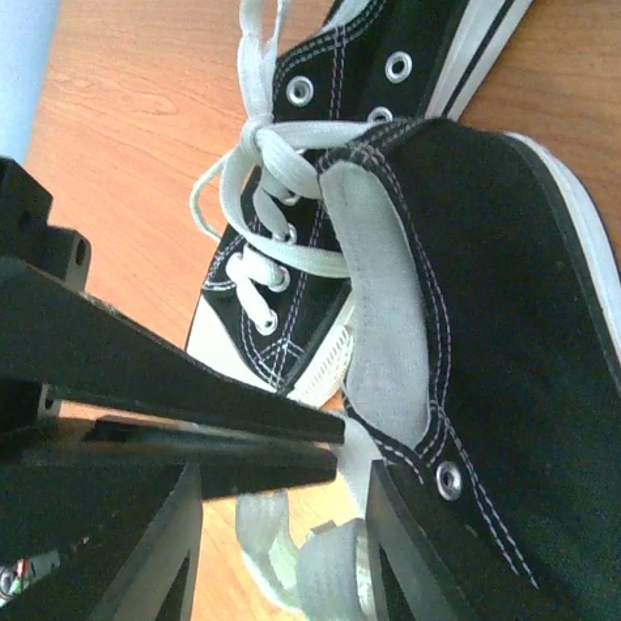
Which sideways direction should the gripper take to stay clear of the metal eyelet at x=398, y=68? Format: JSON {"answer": "left"}
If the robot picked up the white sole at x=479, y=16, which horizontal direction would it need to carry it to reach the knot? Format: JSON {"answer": "left"}
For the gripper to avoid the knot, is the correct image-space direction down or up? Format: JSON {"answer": "down"}
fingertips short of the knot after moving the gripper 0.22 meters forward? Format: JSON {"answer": false}
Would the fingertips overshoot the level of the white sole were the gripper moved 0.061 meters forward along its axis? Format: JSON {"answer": false}
